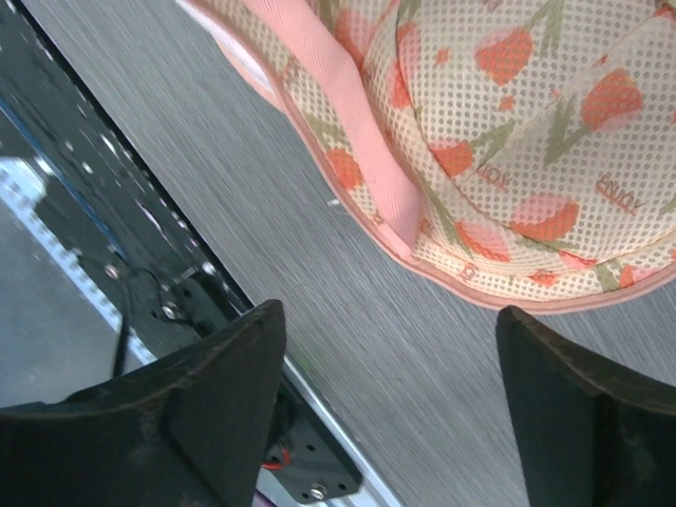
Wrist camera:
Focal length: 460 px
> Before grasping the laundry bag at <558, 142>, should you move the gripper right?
Yes.
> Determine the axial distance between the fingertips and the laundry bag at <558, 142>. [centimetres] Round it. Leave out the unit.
6
